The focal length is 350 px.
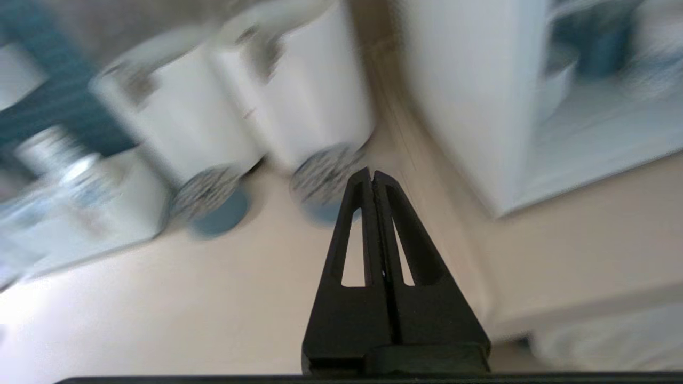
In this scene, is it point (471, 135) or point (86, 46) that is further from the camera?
point (86, 46)

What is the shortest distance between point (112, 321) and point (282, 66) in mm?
466

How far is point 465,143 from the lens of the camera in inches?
18.47

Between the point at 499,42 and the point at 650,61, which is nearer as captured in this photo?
the point at 499,42

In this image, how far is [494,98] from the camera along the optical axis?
0.352m

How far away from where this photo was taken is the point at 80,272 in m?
0.634

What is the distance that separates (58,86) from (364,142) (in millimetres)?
513

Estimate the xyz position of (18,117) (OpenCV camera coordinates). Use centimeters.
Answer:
(-55.4, -12.6, 59.1)

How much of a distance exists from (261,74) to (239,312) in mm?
325

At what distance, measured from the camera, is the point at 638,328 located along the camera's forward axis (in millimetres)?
656

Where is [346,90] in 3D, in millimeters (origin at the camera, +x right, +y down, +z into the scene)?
(6, -157, 543)

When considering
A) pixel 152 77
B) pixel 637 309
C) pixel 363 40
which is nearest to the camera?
pixel 637 309

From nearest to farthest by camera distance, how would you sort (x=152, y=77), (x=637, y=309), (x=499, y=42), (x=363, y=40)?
1. (x=499, y=42)
2. (x=637, y=309)
3. (x=152, y=77)
4. (x=363, y=40)

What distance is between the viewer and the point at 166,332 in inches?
19.31

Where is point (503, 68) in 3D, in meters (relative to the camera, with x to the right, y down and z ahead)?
(0.148, -0.112, 0.318)

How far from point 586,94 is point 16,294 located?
1026 mm

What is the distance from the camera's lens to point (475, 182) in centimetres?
48.5

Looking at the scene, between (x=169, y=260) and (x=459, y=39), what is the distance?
55.1cm

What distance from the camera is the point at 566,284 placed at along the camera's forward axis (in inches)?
15.22

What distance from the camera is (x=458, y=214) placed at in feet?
1.598

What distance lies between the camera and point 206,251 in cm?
58.1

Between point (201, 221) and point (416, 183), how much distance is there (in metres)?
0.351

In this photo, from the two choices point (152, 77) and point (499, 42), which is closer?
point (499, 42)
